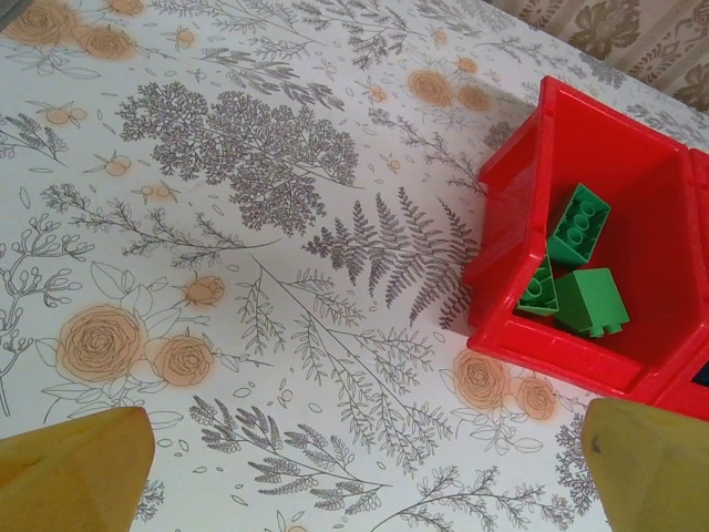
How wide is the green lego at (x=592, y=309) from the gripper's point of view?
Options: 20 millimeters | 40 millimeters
40 millimeters
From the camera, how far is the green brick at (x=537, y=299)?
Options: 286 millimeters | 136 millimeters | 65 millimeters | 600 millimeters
286 millimeters
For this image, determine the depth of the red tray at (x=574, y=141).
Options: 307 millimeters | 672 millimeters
307 millimeters
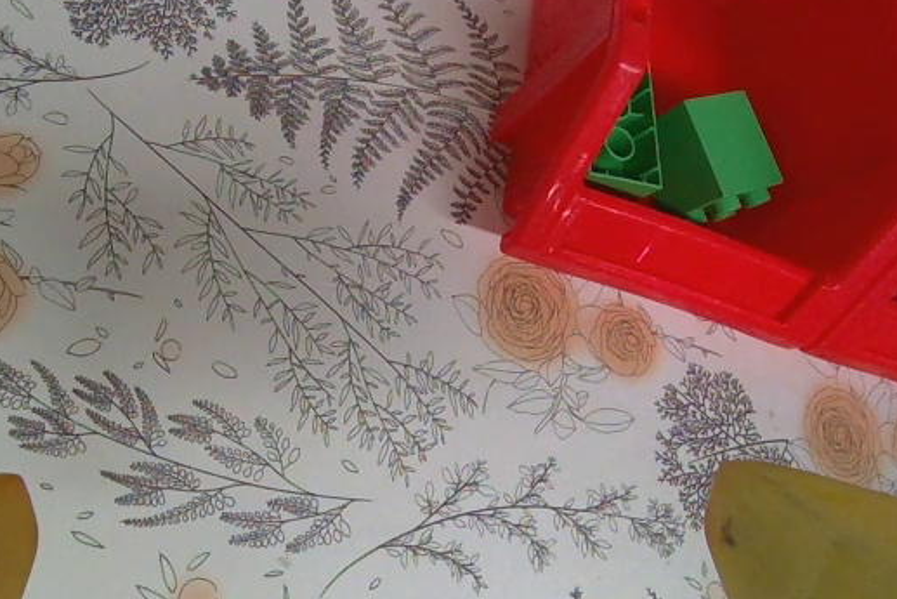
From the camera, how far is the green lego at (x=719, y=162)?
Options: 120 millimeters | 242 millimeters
242 millimeters
